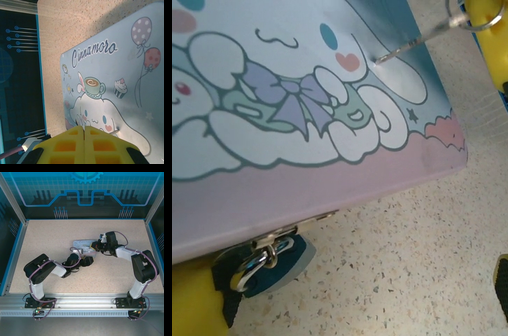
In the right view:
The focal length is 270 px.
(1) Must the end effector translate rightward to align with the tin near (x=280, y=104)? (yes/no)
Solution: No
